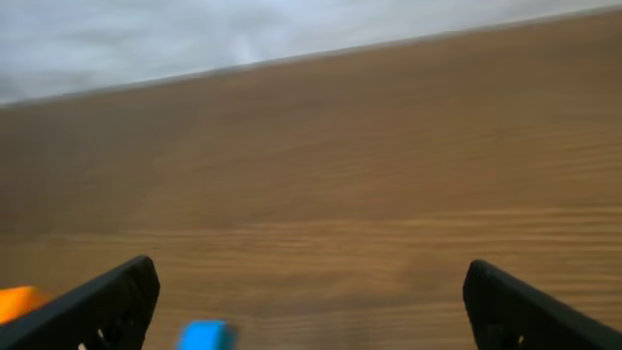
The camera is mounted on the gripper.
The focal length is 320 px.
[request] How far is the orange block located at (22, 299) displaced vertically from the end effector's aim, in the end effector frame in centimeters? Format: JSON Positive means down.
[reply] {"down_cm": 17.4}
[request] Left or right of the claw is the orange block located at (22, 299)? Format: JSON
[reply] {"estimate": "left"}
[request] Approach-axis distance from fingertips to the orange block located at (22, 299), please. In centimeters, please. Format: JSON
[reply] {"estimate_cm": 13.5}
